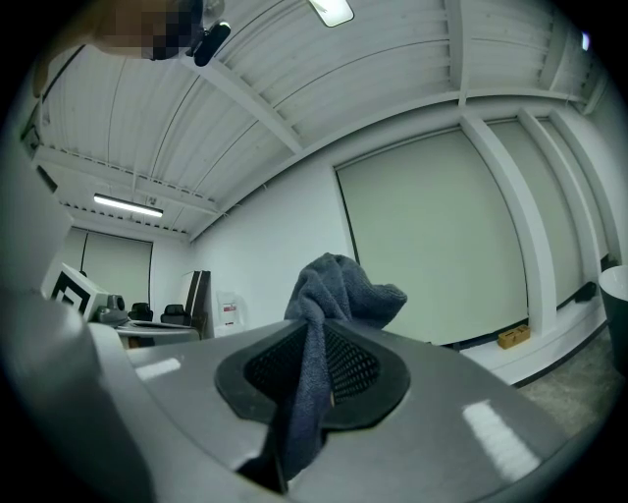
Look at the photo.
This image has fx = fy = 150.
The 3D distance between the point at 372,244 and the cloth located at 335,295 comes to 1.28 m.
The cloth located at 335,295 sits 0.11 m from the camera.
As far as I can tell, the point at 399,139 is 1.21 m from the camera.
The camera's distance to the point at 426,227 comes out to 1.08 m.
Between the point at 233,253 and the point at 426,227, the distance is 2.40 m.
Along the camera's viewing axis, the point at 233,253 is 2.01 m out.
